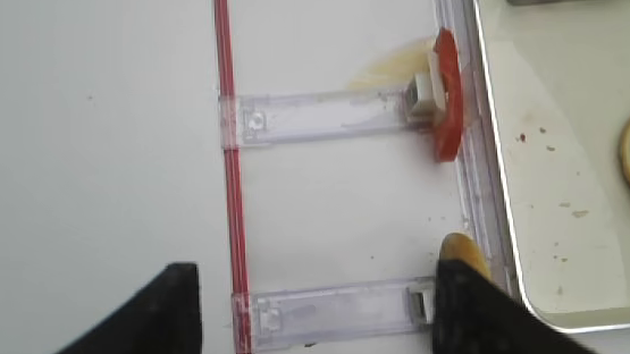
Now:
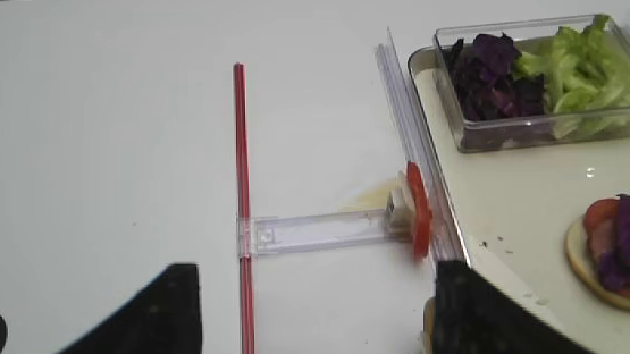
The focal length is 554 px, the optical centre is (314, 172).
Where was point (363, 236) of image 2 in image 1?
[376, 125]
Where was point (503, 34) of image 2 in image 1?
out of view
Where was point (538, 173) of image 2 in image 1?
[605, 37]
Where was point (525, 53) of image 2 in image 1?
out of view
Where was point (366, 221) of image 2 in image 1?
[379, 104]
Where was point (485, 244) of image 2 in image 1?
[523, 138]
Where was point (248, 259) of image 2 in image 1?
[234, 151]
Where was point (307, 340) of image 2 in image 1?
[305, 254]
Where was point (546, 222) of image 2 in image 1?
[603, 109]
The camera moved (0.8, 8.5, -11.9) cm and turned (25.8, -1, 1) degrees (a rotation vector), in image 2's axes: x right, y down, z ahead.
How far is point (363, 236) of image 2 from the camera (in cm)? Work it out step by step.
In image 1: (376, 125)
Lens distortion: small
Without the rotation = (376, 125) rotated by (-25.8, 1, -1) degrees = (392, 383)
Shift in y = 383 - 236 = 147 px
Pixels from centre = 383 - 172 = 211 px
Depth = (focal length × move down - pixels from centre × move ahead) / shift = (554 × 8.5 - 211 × (-11.9)) / 147 = (4709 - (-2510.9)) / 147 = 7219.9 / 147 = 49.1 cm
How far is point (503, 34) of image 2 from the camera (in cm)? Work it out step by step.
In image 1: out of view, so can't triangulate
Depth by eye ≈ 59.4 cm
